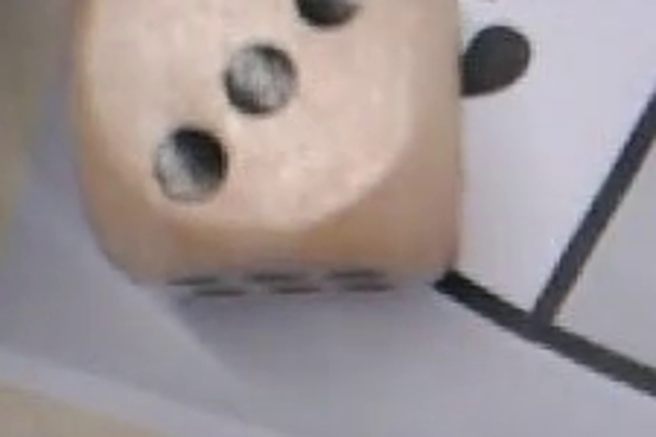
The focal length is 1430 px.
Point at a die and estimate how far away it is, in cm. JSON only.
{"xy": [266, 117], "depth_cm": 10.5}
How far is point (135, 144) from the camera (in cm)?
10.5
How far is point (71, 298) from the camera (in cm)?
13.4
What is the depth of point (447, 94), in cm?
10.7
